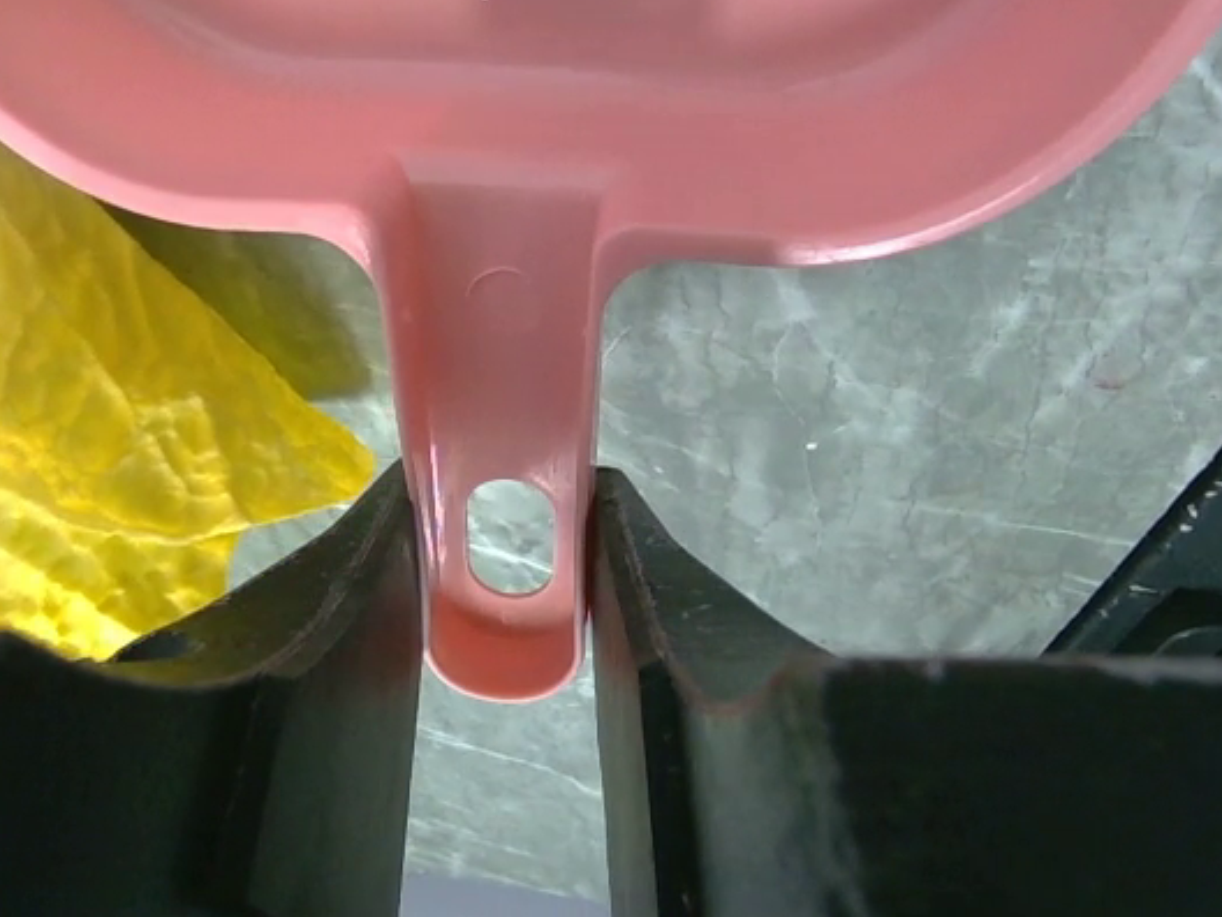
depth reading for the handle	11 cm
